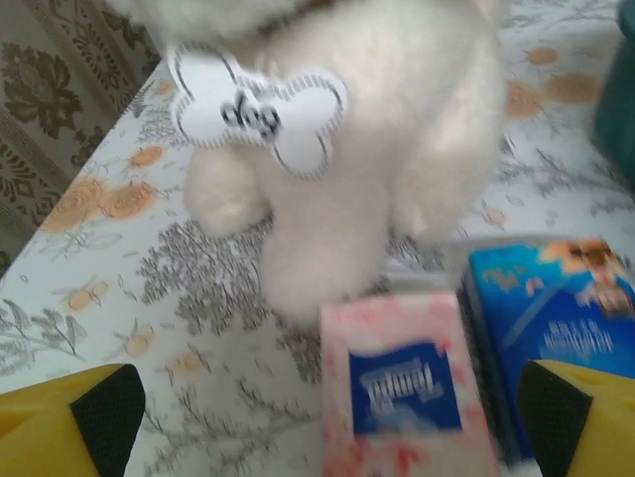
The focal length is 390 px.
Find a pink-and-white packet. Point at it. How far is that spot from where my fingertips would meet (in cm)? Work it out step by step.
Where the fingertips would meet: pixel (328, 380), depth ≈ 9.4 cm
Pink-and-white packet: pixel (407, 388), depth ≈ 12.3 cm
Ahead = object depth - fingertip depth = 12.3 - 9.4 = 2.9 cm
Right of the fingertips ≈ 2.6 cm
Down from the fingertips ≈ 1.3 cm
Straight-line distance = √(ahead² + right² + down²) = √(2.9² + 2.6² + 1.3²) = 4.1 cm
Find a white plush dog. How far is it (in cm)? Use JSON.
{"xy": [347, 139], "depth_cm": 12.4}
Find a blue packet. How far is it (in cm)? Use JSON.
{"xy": [551, 308], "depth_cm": 13.1}
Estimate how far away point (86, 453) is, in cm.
7.4
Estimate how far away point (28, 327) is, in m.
0.19
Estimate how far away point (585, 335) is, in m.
0.12
